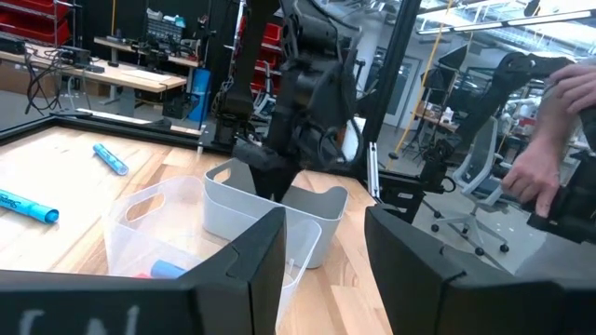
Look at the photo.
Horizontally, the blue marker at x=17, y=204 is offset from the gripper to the left.
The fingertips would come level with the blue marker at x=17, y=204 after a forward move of 23cm.
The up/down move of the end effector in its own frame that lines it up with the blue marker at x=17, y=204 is 11cm down.
